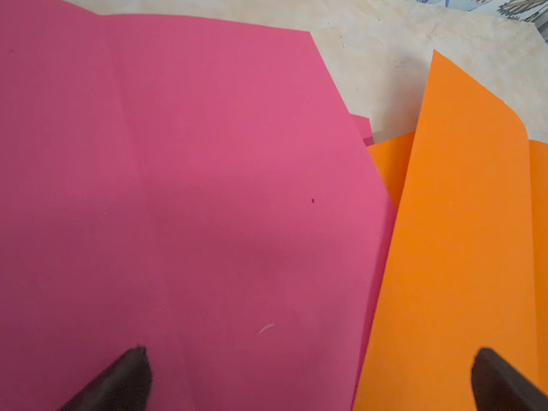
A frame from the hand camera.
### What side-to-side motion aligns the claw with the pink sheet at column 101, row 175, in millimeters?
71 millimeters to the left to line up with the pink sheet at column 101, row 175.

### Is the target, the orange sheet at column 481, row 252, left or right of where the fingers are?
Pretty sure it's right.

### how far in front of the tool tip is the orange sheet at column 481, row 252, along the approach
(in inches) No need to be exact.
Looks like 3 inches.

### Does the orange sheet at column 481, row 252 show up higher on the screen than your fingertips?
Yes.

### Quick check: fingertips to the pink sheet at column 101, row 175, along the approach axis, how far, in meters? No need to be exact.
About 0.04 meters along the axis.

